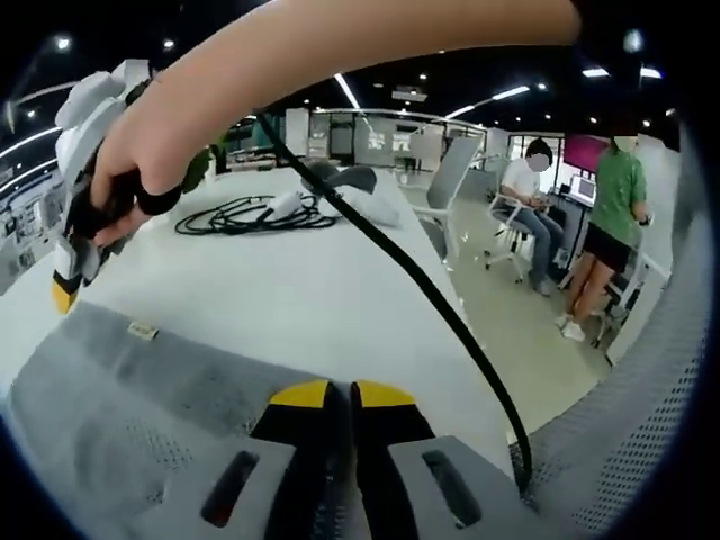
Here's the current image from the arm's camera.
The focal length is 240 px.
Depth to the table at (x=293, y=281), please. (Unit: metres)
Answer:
Depth: 0.222 m.
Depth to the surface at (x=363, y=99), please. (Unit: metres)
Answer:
Depth: 4.830 m.
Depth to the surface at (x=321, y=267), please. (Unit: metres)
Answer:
Depth: 0.251 m.
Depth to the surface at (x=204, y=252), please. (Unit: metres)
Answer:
Depth: 0.274 m.
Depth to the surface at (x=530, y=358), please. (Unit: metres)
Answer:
Depth: 1.077 m.
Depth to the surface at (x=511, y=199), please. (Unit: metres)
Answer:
Depth: 1.619 m.
